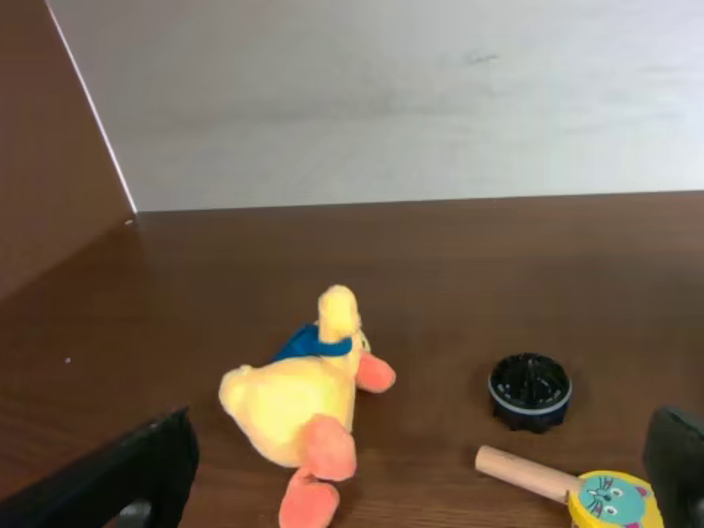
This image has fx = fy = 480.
Which sideways move, left or right, lines the gripper up with the yellow plush duck at column 286, row 398? Left.
Image-space vertical direction needed to move the yellow plush duck at column 286, row 398 onto the wooden-handled cat rattle at column 606, row 497: up or down? Down.
Is the robot hand farther right than the wooden handle at column 534, row 477? No.
I'm trying to figure out the layout here. Is the yellow plush duck at column 286, row 398 on the left or the right of the wooden-handled cat rattle at column 606, row 497 in the photo? Left.
Which vertical direction in the image leads the gripper away from the wooden handle at column 534, row 477? Up.
